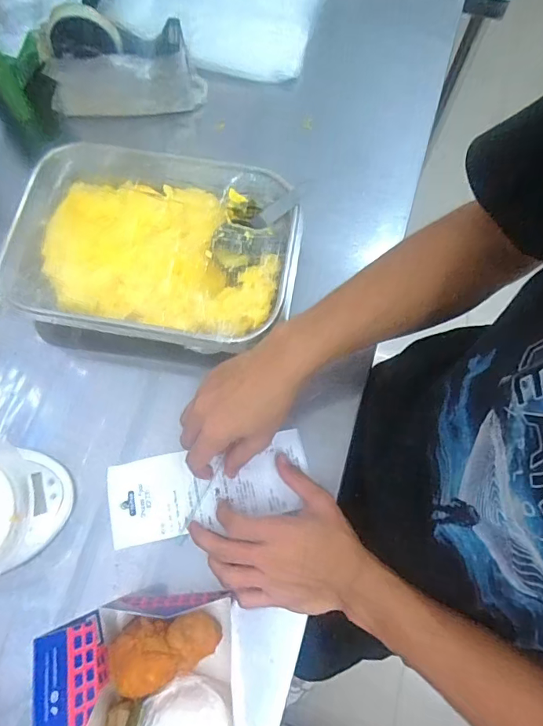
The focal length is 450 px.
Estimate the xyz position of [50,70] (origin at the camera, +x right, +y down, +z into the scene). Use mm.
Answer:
(-267, -351, 560)

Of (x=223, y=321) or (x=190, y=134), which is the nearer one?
(x=223, y=321)

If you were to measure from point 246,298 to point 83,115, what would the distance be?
14.74 inches

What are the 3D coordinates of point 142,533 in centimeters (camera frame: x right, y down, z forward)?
(-12.4, 16.3, 42.7)

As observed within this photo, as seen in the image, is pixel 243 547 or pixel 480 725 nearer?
pixel 480 725

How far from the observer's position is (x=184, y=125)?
2.105ft

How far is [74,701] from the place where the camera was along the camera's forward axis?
273 millimetres

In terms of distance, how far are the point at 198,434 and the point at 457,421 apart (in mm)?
202

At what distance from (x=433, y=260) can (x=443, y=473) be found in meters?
0.172

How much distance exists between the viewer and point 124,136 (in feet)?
2.102

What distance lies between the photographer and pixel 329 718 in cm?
101.1

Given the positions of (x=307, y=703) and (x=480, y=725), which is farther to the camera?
(x=307, y=703)

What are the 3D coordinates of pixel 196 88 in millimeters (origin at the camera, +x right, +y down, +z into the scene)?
(-98, -356, 607)

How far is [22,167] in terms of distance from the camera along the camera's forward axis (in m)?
0.638

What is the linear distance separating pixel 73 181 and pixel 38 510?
0.352 m

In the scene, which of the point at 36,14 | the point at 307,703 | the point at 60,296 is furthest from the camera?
the point at 307,703

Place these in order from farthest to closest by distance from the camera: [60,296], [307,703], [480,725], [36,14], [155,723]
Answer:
1. [307,703]
2. [36,14]
3. [60,296]
4. [155,723]
5. [480,725]

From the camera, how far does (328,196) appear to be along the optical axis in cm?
124.0

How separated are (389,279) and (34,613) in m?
0.429

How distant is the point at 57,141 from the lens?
63.3 cm

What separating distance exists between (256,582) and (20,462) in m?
0.253

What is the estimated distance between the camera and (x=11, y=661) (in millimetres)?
380

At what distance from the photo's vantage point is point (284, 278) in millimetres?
471
